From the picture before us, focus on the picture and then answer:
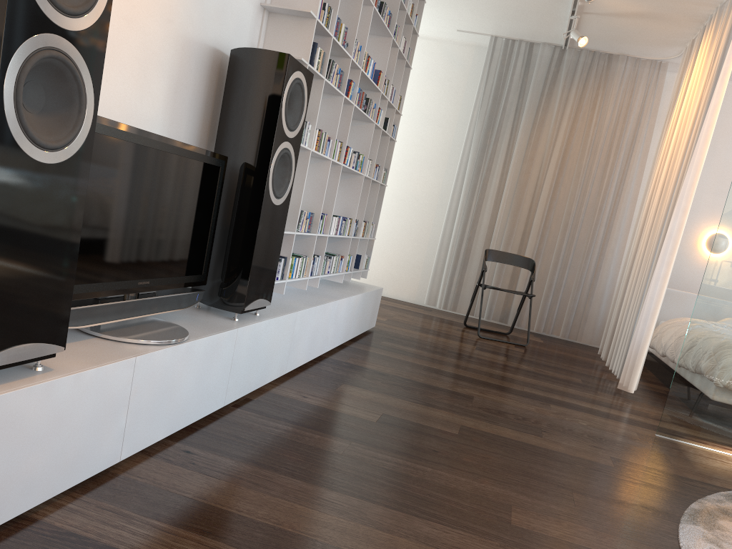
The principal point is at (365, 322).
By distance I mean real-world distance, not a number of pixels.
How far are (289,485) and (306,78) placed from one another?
1543 millimetres

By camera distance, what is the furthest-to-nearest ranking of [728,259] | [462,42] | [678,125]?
[462,42]
[678,125]
[728,259]

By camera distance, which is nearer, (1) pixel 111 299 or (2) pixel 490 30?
(1) pixel 111 299

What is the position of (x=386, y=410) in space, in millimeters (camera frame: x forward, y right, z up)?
(2840, 92, -398)

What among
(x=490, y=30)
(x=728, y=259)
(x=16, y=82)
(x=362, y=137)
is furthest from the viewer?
(x=490, y=30)

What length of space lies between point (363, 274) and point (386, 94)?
4.27 ft

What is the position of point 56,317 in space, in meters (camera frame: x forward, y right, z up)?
(1.41, -0.69, 0.01)

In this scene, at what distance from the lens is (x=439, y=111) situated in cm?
671

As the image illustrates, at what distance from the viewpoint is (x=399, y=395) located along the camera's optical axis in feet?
10.3

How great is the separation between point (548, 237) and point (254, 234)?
4.56 meters

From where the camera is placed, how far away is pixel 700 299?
3307 mm

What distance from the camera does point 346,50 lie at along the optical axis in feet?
10.6

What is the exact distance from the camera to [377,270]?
707cm

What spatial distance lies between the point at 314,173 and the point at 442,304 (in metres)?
3.46

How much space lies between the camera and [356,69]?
3.42 m

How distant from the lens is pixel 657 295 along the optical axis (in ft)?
13.5

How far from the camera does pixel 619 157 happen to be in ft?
19.8

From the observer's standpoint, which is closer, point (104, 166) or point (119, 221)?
point (104, 166)

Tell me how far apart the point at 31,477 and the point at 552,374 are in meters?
3.80

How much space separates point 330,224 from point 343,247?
0.53m

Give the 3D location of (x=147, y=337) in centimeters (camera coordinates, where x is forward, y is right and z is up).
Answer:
(188, -65, -4)

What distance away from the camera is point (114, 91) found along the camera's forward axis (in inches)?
75.0

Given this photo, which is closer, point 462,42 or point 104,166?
point 104,166
